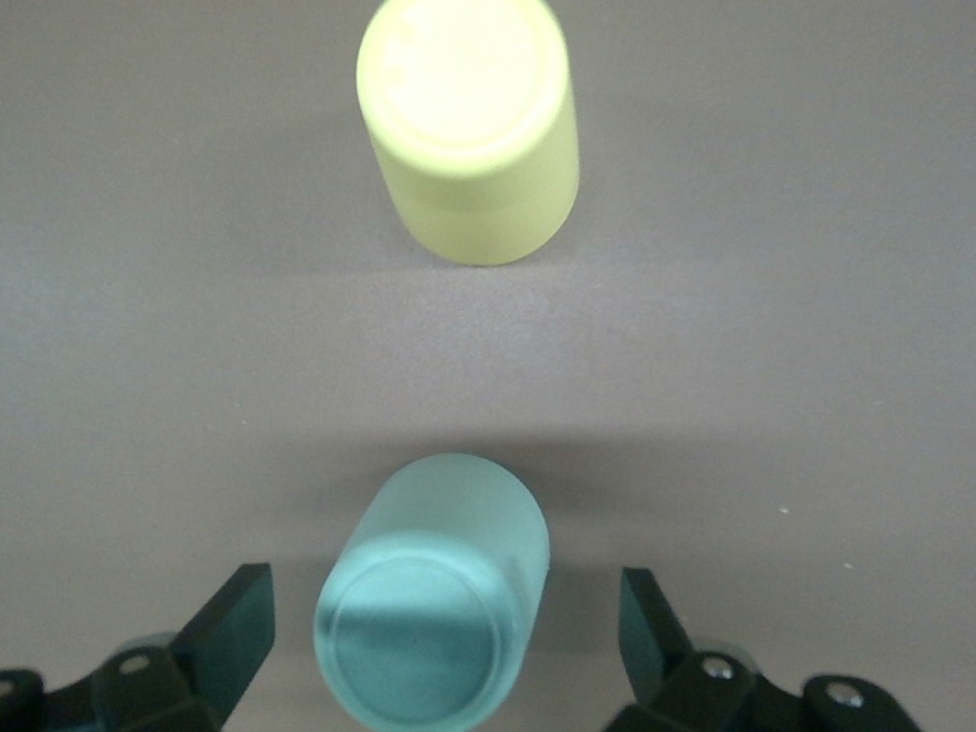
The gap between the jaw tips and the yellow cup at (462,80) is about 13.5 centimeters.
